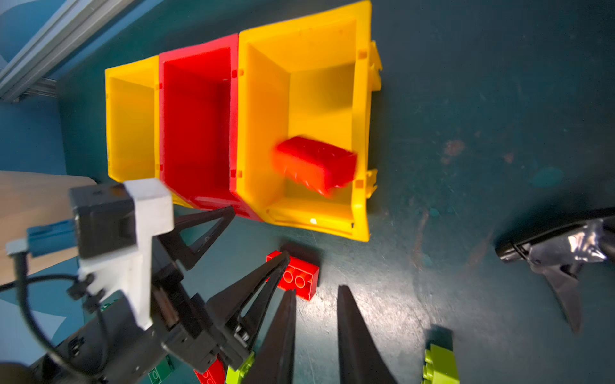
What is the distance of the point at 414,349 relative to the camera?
8.75 inches

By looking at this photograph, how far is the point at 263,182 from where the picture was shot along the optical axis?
0.745 feet

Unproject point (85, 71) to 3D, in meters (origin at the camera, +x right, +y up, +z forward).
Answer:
(-0.496, 0.218, 0.476)

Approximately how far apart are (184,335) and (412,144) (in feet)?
0.79

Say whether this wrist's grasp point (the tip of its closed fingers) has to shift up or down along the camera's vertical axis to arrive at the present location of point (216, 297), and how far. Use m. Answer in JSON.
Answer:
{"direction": "down", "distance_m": 0.034}

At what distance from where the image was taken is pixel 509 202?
0.608ft

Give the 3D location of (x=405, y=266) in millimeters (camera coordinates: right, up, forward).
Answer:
(100, -86, 222)

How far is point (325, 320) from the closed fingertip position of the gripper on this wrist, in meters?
0.20

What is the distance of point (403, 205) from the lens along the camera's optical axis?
221 mm

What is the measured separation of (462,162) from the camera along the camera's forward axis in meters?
0.20

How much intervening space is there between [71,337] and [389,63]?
0.32m

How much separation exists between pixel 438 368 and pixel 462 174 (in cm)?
16.2

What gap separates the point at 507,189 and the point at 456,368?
15.3 centimetres

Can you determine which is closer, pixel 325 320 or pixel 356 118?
pixel 356 118

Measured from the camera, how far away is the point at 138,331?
0.15m

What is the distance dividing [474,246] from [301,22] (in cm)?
23.8

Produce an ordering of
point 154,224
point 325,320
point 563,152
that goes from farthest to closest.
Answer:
point 325,320, point 563,152, point 154,224

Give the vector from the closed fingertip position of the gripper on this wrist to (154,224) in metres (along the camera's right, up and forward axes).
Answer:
(-0.098, 0.022, 0.043)

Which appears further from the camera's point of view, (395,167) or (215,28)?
(215,28)

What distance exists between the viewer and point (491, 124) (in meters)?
0.19

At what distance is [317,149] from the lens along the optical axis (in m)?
0.17

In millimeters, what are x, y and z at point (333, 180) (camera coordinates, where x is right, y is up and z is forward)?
(17, -1, 146)

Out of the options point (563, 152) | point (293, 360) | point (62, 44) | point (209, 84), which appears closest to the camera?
point (293, 360)

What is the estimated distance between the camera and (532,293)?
0.18 metres

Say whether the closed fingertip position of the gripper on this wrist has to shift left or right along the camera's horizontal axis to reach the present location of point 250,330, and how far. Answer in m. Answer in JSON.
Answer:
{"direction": "left", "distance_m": 0.045}

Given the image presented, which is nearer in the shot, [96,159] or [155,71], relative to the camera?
[155,71]

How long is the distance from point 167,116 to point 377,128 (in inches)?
9.34
